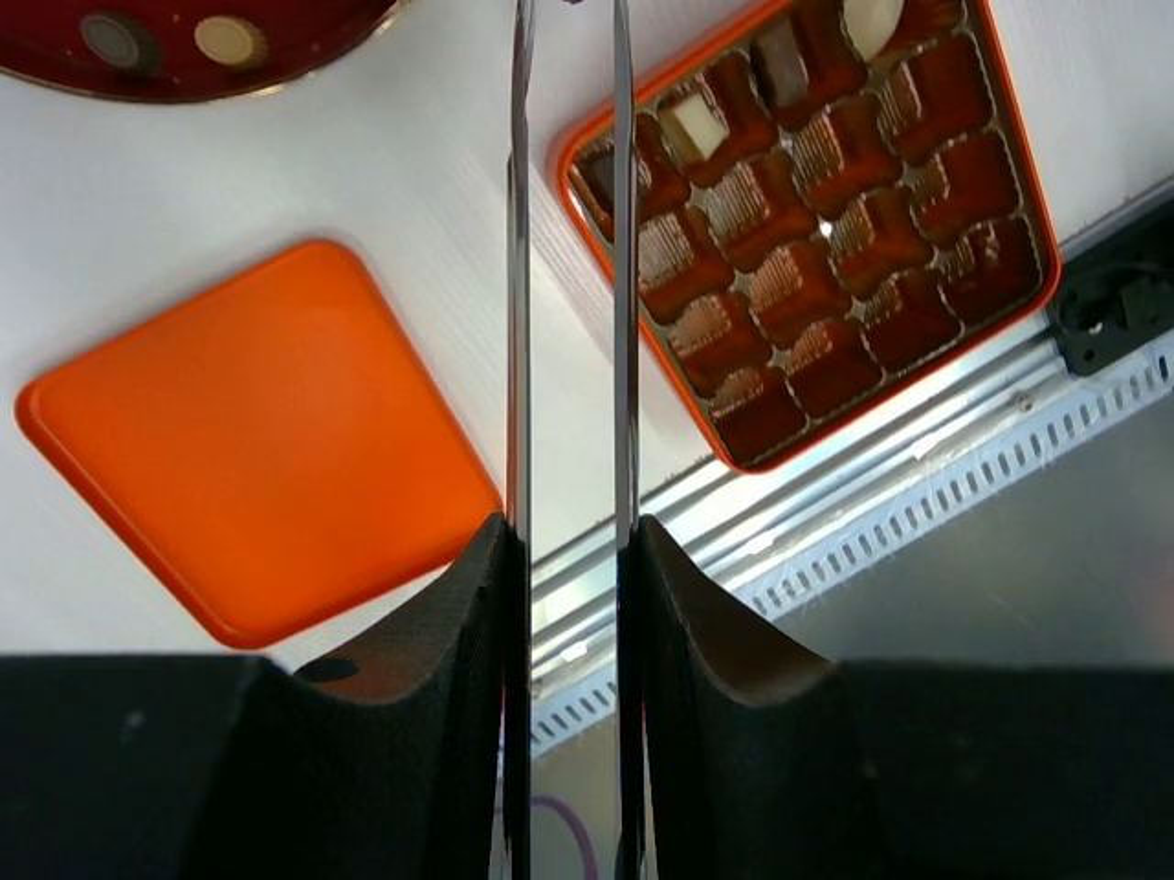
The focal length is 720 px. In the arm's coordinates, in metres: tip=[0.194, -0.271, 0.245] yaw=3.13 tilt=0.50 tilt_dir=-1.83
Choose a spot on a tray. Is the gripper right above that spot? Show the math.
Tray: at (899, 376)
Spot straight below the gripper: (513, 304)
Offset right in the image: about 0.186 m
Offset up in the image: about -0.030 m
Image right, in the arm's axes = (cos(yaw), sin(yaw)) = (cos(3.13), sin(3.13)) = (-1.000, 0.012)
Image up, in the arm's axes = (-sin(yaw), cos(yaw)) = (-0.012, -1.000)
Move = offset right * image right + offset up * image up = 0.186 * (-1.000, 0.012) + (-0.030) * (-0.012, -1.000) = (-0.186, 0.032) m
New position = tip + move = (0.194, -0.271) + (-0.186, 0.032) = (0.008, -0.239) m
Length of the move = sqrt((-0.186)^2 + 0.032^2) = 0.189 m
Lined up (within 0.02 m)? 0.189 >= 0.02, so no
